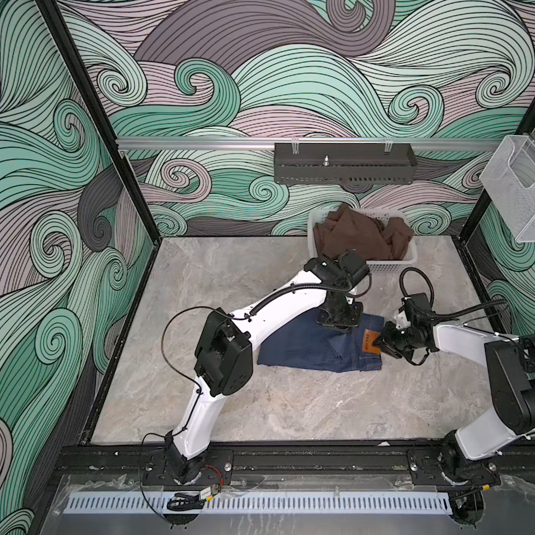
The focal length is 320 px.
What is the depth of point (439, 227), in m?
1.27
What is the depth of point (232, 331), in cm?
54.9
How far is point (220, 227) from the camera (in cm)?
125.4
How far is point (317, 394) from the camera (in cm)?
86.5
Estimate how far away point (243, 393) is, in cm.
86.6
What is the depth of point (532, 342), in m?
0.50
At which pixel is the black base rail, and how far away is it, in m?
(236, 465), 0.755 m
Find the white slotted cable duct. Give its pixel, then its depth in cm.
(409, 503), 71.1 cm
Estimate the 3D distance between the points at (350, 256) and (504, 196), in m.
0.60
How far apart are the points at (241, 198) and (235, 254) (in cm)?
20.8
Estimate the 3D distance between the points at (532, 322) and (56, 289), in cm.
127.2
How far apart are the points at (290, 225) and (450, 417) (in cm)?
80.1
